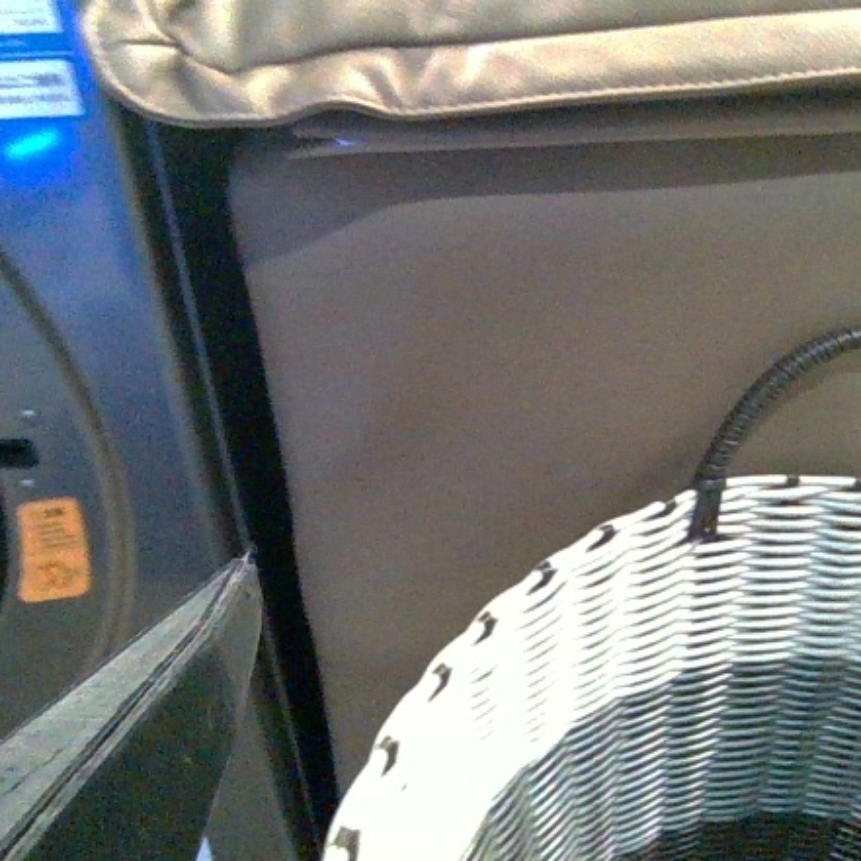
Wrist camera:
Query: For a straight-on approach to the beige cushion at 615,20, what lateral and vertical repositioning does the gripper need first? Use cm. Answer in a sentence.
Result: You'd go 3.5 cm to the right and 4.8 cm up.
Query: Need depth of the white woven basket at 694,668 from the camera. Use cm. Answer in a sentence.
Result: The camera is 42.6 cm from the white woven basket at 694,668.
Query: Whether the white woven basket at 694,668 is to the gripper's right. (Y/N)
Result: Y
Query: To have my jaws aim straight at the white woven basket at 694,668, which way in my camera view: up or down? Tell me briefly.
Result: Down, in the camera frame.
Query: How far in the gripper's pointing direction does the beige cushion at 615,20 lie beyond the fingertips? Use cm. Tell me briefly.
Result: About 25.0 cm along the axis.
